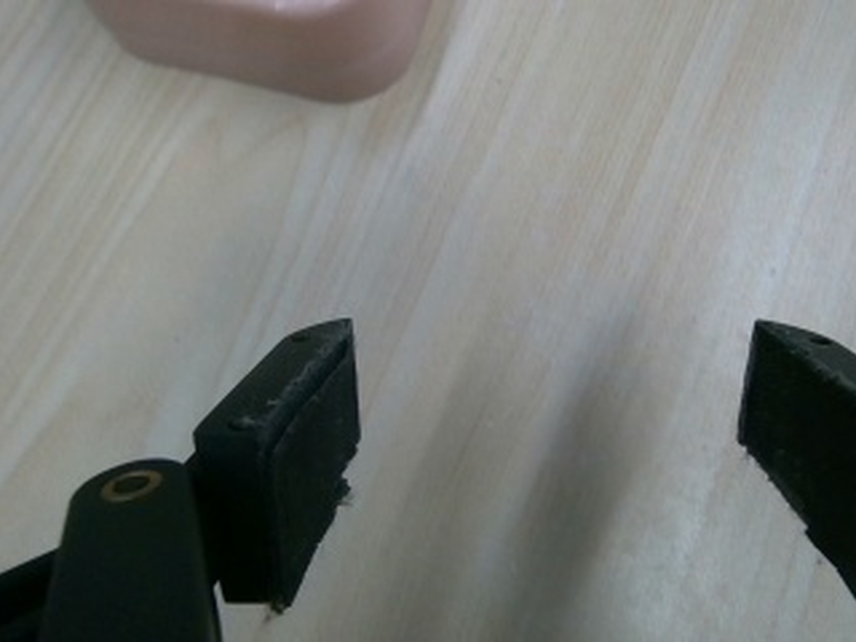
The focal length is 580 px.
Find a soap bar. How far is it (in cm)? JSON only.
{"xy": [325, 49], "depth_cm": 13.5}
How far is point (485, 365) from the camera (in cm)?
14.2
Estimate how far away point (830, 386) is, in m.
0.079
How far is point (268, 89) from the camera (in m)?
0.153
